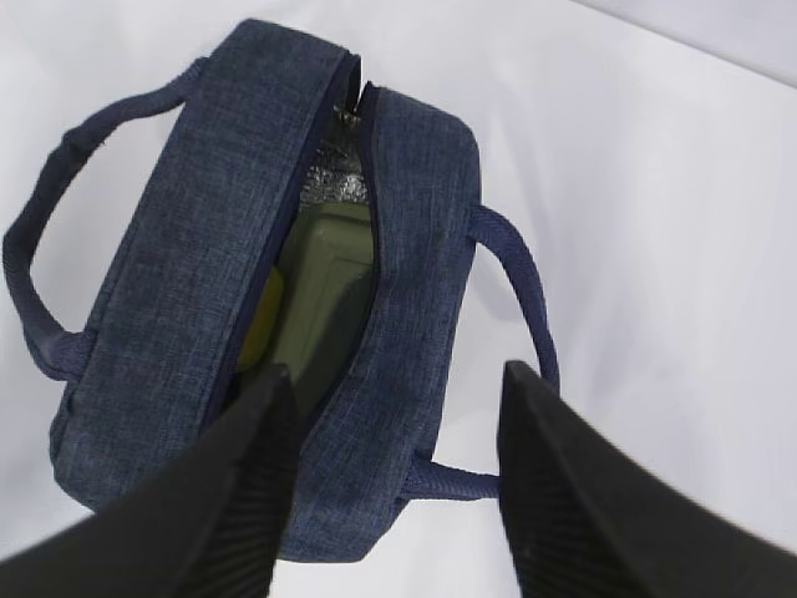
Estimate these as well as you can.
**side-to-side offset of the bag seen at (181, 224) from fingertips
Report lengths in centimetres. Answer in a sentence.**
The left/right displacement of the bag seen at (181, 224) relative to the tool tip is 8.1 centimetres left.

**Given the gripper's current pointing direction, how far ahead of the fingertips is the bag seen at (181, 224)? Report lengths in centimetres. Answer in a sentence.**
The fingertips would draw even with the bag seen at (181, 224) after a forward move of 12.9 centimetres.

